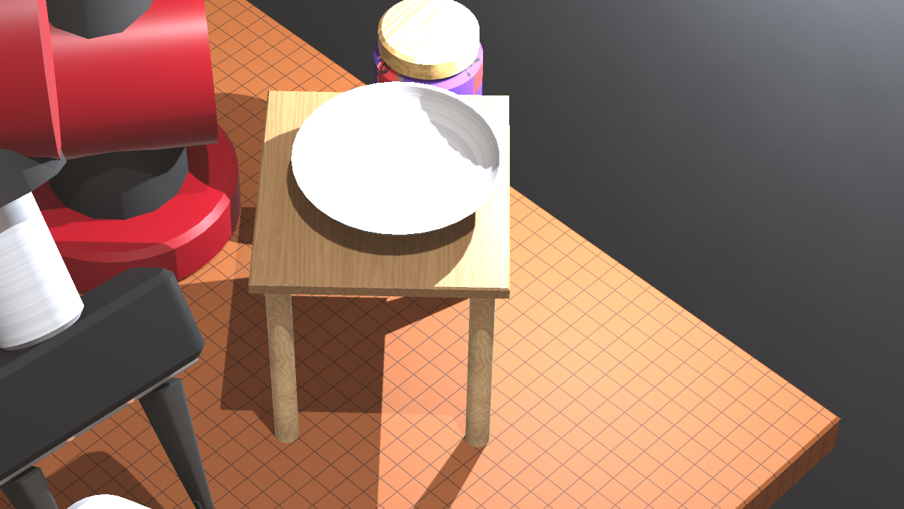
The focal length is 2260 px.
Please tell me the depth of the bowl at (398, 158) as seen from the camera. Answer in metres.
1.18 meters
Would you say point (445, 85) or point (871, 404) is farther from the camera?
point (871, 404)
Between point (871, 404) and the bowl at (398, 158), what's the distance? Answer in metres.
0.44 meters
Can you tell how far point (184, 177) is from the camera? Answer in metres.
1.31 meters
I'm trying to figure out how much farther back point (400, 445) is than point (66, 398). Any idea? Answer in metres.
0.24 meters
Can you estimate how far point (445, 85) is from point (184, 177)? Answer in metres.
0.17 meters
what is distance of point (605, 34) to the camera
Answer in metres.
1.46 meters
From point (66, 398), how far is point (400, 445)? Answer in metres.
0.28 meters
